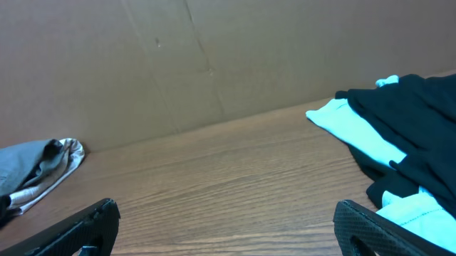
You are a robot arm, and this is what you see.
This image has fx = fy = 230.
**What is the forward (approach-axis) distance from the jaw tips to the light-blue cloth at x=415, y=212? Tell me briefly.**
10.7 centimeters more.

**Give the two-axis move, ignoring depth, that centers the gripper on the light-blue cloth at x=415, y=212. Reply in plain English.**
19.4 centimeters to the right and 10.6 centimeters down, then it's aligned.

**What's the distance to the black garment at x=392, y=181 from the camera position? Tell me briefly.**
It's about 27.1 centimeters away.

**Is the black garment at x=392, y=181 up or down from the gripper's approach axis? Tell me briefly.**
Shift down.

